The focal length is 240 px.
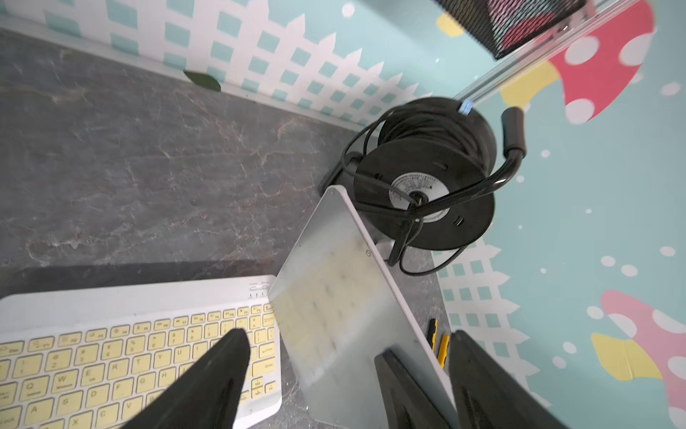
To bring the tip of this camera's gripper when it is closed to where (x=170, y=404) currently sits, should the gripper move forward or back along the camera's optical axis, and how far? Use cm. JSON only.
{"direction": "back", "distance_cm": 3.4}

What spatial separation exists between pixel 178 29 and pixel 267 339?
17.10 inches

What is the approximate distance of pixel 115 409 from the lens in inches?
8.77

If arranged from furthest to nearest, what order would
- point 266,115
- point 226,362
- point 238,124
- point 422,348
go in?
point 266,115
point 238,124
point 422,348
point 226,362

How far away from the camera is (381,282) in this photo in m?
0.150

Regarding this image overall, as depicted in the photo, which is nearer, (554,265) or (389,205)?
(389,205)

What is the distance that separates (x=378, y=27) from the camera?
0.417 metres

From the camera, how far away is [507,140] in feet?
1.041

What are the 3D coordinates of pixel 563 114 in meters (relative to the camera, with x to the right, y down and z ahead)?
(0.445, -0.179, 0.489)

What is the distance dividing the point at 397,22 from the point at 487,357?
19.12 inches

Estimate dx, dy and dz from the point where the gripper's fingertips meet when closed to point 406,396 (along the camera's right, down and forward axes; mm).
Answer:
(33, 47, 37)

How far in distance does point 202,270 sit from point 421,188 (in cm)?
34.6

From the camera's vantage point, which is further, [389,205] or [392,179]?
[389,205]

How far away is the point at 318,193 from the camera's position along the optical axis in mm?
483

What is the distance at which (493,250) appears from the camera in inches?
22.93

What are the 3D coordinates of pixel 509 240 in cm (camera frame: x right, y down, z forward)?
(38.1, 7.0, 55.8)

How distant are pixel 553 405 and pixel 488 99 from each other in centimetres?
64.7

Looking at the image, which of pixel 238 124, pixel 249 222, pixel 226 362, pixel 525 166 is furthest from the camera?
pixel 525 166

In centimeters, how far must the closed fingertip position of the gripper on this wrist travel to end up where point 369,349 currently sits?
8.9

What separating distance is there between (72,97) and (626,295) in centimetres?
87.6

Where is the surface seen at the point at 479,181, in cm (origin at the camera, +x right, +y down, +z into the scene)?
(18.4, -3.5, 33.1)

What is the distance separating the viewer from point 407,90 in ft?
1.894

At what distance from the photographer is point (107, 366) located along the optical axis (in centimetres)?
22.8

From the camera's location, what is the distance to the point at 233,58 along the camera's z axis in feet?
1.351

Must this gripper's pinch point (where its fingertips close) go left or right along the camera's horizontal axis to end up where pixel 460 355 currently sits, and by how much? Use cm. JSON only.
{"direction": "right", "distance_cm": 4.1}

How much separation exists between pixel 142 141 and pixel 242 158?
13.0 centimetres

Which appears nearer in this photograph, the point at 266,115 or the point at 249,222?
the point at 249,222
